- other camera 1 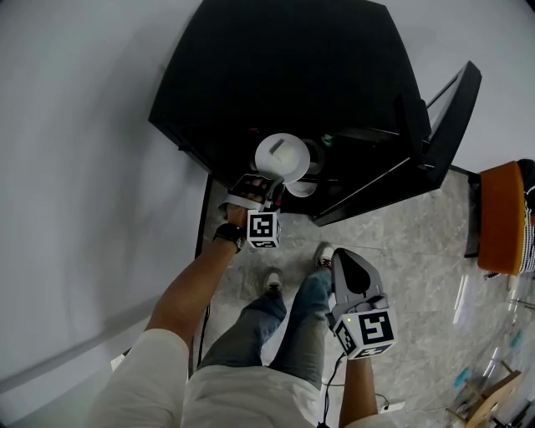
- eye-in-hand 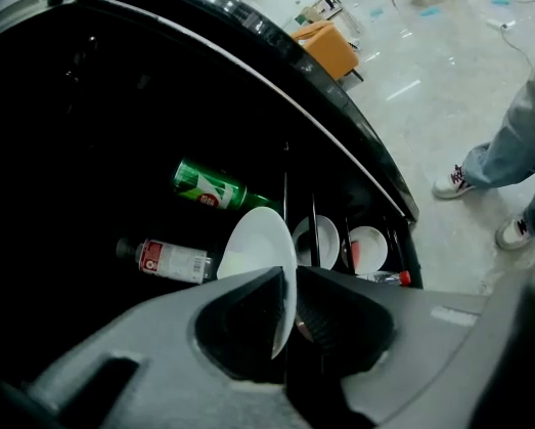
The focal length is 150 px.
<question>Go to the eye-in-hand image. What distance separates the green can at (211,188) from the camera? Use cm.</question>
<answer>22.4 centimeters</answer>
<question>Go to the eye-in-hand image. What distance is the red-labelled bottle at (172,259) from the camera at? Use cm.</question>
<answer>25.2 centimeters</answer>
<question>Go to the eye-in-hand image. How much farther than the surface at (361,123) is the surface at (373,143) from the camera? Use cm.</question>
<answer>2.7 centimeters</answer>
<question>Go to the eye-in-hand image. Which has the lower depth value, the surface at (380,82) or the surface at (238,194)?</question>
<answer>the surface at (238,194)</answer>
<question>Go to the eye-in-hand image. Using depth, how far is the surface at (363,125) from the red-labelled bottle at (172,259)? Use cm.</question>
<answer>38.5 centimeters</answer>
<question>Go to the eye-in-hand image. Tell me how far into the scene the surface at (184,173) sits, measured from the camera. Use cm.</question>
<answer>20.3 centimeters</answer>
